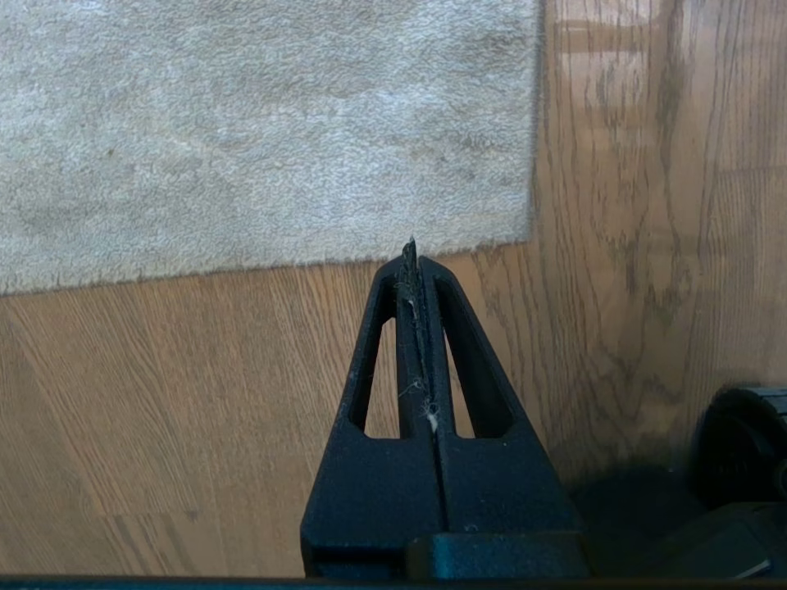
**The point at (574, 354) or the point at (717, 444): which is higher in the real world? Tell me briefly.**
The point at (717, 444) is higher.

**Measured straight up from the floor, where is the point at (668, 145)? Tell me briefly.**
It's 0.000 m up.

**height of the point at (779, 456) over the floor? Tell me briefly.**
Its height is 0.099 m.

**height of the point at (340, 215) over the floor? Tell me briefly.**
It's 0.020 m up.

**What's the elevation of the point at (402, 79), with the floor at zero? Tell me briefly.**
It's 0.015 m up.

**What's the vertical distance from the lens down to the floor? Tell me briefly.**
The camera is at 0.446 m.

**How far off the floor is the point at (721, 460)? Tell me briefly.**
It's 0.053 m up.

